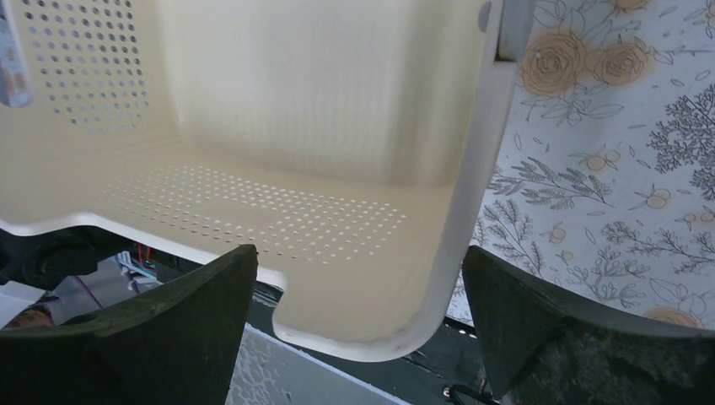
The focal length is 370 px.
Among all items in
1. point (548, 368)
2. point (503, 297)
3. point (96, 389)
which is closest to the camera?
point (96, 389)

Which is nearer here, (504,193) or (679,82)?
(679,82)

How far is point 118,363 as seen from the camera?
6.5cm

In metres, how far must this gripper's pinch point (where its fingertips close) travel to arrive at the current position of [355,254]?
0.081

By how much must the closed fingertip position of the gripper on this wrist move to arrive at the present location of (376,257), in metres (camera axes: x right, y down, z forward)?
(0.010, 0.013, 0.075)

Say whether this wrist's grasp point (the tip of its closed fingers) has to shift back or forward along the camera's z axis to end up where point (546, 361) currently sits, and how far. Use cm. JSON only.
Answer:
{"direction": "back", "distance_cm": 6.8}

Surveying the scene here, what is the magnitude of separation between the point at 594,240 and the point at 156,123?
0.438m

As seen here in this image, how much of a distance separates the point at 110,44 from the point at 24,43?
0.216ft

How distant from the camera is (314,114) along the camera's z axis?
345 millimetres

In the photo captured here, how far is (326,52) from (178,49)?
0.597 feet

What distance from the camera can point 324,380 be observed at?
454mm

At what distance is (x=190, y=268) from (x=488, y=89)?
49.4cm

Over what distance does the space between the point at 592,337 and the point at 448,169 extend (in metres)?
0.251

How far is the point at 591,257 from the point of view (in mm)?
283

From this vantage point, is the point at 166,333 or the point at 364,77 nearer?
the point at 166,333

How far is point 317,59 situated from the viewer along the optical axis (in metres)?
0.326

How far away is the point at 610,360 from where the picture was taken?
0.200 feet

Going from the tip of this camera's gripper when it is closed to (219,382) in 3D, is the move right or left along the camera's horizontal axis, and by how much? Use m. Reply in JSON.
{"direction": "left", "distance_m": 0.042}

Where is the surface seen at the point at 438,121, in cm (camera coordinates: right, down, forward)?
(6.3, -7.0, 29.9)

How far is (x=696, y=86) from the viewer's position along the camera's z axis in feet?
0.742

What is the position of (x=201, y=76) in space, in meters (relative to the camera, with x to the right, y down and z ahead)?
(-0.170, -0.139, 0.387)

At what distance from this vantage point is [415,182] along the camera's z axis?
323 millimetres

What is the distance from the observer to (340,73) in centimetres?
32.1

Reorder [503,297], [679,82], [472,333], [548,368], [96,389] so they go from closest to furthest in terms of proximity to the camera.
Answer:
[96,389] → [548,368] → [503,297] → [679,82] → [472,333]

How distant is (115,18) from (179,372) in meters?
0.389

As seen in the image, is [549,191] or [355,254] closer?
[355,254]

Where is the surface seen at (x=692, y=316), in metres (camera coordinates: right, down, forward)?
(0.245, 0.081, 0.267)
